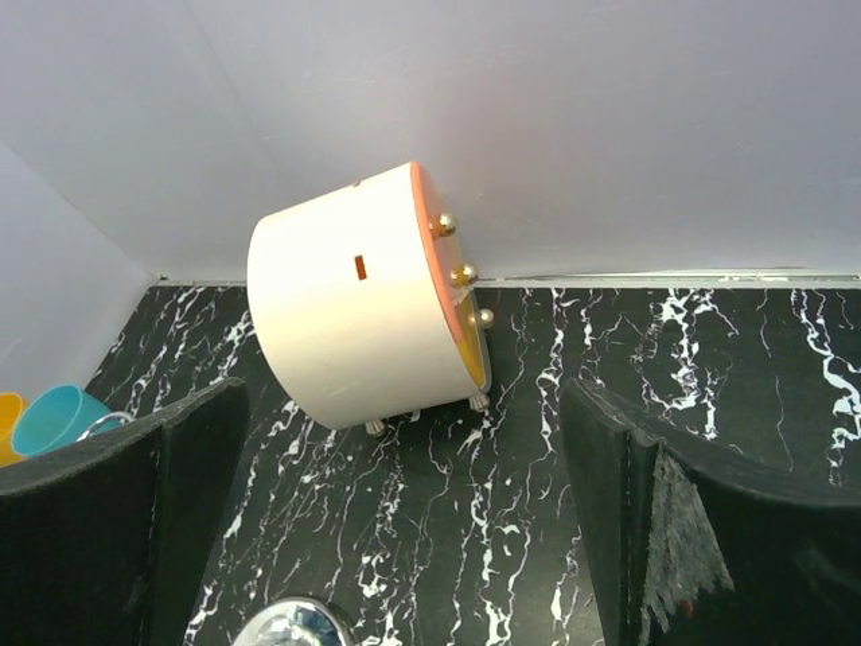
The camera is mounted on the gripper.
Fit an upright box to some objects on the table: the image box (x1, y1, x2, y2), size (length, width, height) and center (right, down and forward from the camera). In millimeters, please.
1. white orange toy drum: [248, 163, 492, 435], [183, 158, 253], [-38, 8, 541] mm

